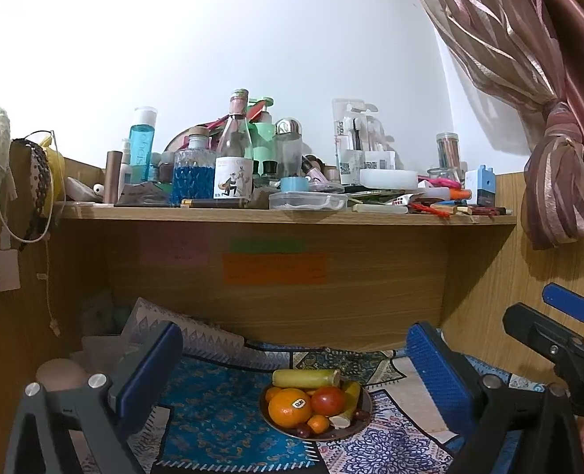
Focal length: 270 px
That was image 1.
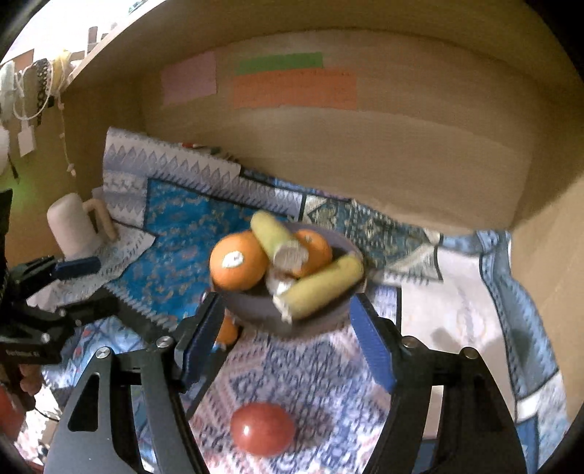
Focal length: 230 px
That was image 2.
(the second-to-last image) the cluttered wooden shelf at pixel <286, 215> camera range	309 millimeters
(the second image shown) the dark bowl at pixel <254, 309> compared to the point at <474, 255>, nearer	the dark bowl at pixel <254, 309>
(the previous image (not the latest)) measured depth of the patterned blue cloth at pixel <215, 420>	346 millimeters
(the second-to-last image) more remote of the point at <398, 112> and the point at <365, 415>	the point at <398, 112>
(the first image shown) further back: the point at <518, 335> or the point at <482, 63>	the point at <482, 63>
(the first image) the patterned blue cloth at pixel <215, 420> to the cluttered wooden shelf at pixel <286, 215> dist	336 millimeters
